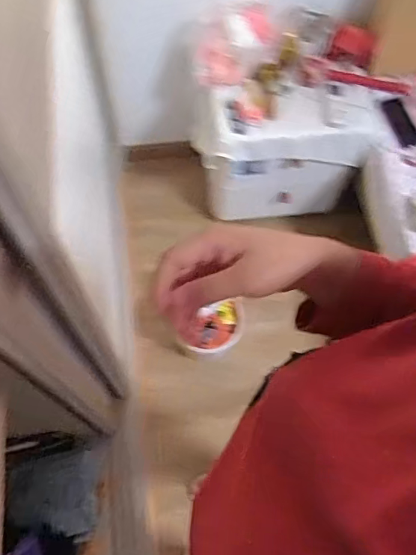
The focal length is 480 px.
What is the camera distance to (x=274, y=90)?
1321 mm

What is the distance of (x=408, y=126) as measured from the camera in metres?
1.328

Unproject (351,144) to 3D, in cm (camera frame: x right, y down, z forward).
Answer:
(38.9, -35.9, 131.1)

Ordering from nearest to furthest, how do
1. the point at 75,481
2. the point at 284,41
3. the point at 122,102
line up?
the point at 75,481
the point at 284,41
the point at 122,102

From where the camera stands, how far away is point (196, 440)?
135.8 centimetres

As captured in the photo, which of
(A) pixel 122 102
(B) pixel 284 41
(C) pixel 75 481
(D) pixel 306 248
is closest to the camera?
(D) pixel 306 248

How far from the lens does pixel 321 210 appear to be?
1.573 m

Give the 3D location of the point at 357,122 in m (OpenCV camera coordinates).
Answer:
(0.399, -0.411, 1.285)

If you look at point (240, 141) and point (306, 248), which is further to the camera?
point (240, 141)

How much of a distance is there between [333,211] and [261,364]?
0.570 metres

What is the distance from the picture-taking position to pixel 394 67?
1.489 m

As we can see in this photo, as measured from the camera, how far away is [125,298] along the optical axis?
164.2cm

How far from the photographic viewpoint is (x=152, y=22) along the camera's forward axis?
1.317 metres

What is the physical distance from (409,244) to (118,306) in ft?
3.100

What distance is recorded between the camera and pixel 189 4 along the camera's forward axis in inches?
50.05

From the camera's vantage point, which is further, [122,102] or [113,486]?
[122,102]

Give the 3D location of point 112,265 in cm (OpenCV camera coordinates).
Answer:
(-33.3, -4.3, 168.6)

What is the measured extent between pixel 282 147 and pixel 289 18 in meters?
0.320

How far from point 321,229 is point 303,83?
0.483m

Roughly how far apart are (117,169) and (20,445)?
3.488ft

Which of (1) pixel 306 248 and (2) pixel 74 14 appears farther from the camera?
(2) pixel 74 14

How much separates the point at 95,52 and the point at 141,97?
0.212 meters

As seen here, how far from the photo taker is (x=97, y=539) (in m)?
1.124
